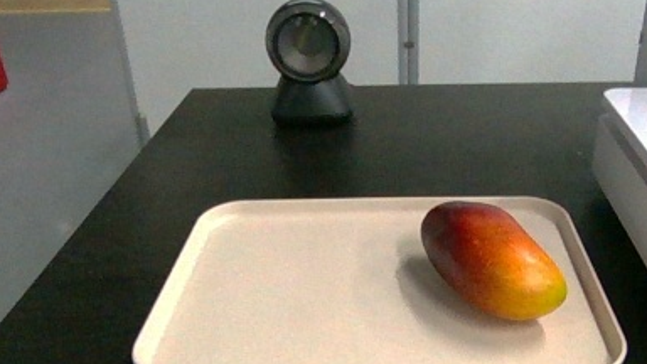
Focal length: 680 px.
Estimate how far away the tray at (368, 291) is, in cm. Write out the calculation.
Actual size: about 29.8 cm
Edges: (160, 293), (601, 290)
Size in pixels = sqrt((601 - 160)^2 + (293 - 290)^2) = 441 px
Distance from the camera = focal length * actual size / size in pixels = 680 * 29.8 / 441 = 46.0 cm
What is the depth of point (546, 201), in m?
0.56
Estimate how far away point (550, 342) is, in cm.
42.3
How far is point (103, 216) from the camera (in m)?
0.59
